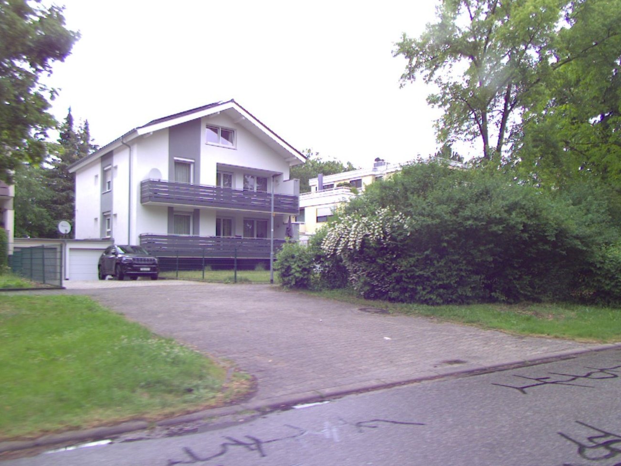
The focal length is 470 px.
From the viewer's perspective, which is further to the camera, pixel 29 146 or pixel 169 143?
pixel 169 143

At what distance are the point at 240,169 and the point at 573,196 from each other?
63.4ft

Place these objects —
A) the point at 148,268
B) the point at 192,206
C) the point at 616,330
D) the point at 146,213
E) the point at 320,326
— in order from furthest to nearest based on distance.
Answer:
the point at 192,206 > the point at 146,213 > the point at 148,268 > the point at 616,330 > the point at 320,326

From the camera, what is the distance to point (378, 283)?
1373cm

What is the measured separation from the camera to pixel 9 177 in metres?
10.5

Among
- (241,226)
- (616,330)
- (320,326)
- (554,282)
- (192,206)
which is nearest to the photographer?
(320,326)

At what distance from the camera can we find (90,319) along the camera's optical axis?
849cm

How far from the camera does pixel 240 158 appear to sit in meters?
29.5

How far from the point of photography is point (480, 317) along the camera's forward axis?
1088cm

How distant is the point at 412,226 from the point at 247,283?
19.7 ft

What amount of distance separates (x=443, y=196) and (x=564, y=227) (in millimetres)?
3907

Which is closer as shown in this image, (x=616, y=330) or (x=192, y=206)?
(x=616, y=330)

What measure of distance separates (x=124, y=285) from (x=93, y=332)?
6.42m

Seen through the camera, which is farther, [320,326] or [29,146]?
[29,146]

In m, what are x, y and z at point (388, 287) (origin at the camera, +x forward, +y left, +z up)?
(13.40, -2.18, -1.49)

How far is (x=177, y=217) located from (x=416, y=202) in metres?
17.8

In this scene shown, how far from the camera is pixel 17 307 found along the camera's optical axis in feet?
30.5

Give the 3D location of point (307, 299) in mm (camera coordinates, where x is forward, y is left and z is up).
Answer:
(12853, 106, -1740)

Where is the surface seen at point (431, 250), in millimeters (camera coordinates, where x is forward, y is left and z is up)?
(12845, -3213, -439)

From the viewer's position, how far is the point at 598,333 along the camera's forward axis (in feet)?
32.3

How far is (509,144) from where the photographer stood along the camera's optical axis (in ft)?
62.0

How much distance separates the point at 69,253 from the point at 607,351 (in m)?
26.2

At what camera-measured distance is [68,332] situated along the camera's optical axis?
7.37m
